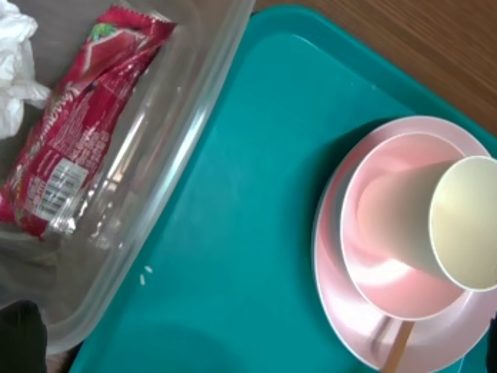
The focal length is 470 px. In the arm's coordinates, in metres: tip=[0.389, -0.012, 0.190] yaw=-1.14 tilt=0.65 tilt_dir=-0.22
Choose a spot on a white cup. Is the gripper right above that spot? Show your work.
White cup: pixel (479, 222)
Spot straight below the gripper: (128, 231)
Gap right in the image ≈ 0.177 m
Gap up in the image ≈ 0.010 m
Image right, in the arm's axes = (cos(yaw), sin(yaw)) = (cos(-1.14), sin(-1.14)) = (0.418, -0.909)
Image up, in the arm's axes = (-sin(yaw), cos(yaw)) = (0.909, 0.418)
Move = gap right × image right + gap up × image up = 0.177 × (0.418, -0.909) + 0.010 × (0.909, 0.418) = (0.083, -0.157) m
Target = tip + move = (0.389, -0.012) + (0.083, -0.157) = (0.472, -0.169) m
Distance to move = √(0.083² + (-0.157)²) = 0.178 m
Lined up (within 0.02 m)? 0.178 ≥ 0.02, so no
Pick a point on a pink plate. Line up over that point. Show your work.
Pink plate: pixel (410, 332)
Spot straight below the gripper: (128, 231)
Gap right in the image ≈ 0.188 m
Gap up in the image ≈ -0.072 m
Image right, in the arm's axes = (cos(yaw), sin(yaw)) = (cos(-1.14), sin(-1.14)) = (0.418, -0.909)
Image up, in the arm's axes = (-sin(yaw), cos(yaw)) = (0.909, 0.418)
Move = gap right × image right + gap up × image up = 0.188 × (0.418, -0.909) + (-0.072) × (0.909, 0.418) = (0.013, -0.201) m
Target = tip + move = (0.389, -0.012) + (0.013, -0.201) = (0.402, -0.213) m
Distance to move = √(0.013² + (-0.201)²) = 0.201 m
Lined up already (within 0.02 m)? 0.201 ≥ 0.02, so no
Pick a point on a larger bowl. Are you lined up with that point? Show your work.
Larger bowl: pixel (382, 279)
Spot straight below the gripper: (128, 231)
Gap right in the image ≈ 0.174 m
Gap up in the image ≈ -0.037 m
Image right, in the arm's axes = (cos(yaw), sin(yaw)) = (cos(-1.14), sin(-1.14)) = (0.418, -0.909)
Image up, in the arm's axes = (-sin(yaw), cos(yaw)) = (0.909, 0.418)
Move = gap right × image right + gap up × image up = 0.174 × (0.418, -0.909) + (-0.037) × (0.909, 0.418) = (0.039, -0.174) m
Target = tip + move = (0.389, -0.012) + (0.039, -0.174) = (0.428, -0.186) m
Distance to move = √(0.039² + (-0.174)²) = 0.178 m
Lined up (within 0.02 m)? 0.178 ≥ 0.02, so no
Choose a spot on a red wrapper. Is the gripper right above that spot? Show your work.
Red wrapper: pixel (74, 119)
Spot straight below the gripper: (128, 231)
Gap right in the image ≈ -0.032 m
Gap up in the image ≈ 0.062 m
Image right, in the arm's axes = (cos(yaw), sin(yaw)) = (cos(-1.14), sin(-1.14)) = (0.418, -0.909)
Image up, in the arm's axes = (-sin(yaw), cos(yaw)) = (0.909, 0.418)
Move = gap right × image right + gap up × image up = -0.032 × (0.418, -0.909) + 0.062 × (0.909, 0.418) = (0.043, 0.055) m
Target = tip + move = (0.389, -0.012) + (0.043, 0.055) = (0.432, 0.043) m
Distance to move = √(0.043² + 0.055²) = 0.070 m
Lined up (within 0.02 m)? 0.070 ≥ 0.02, so no
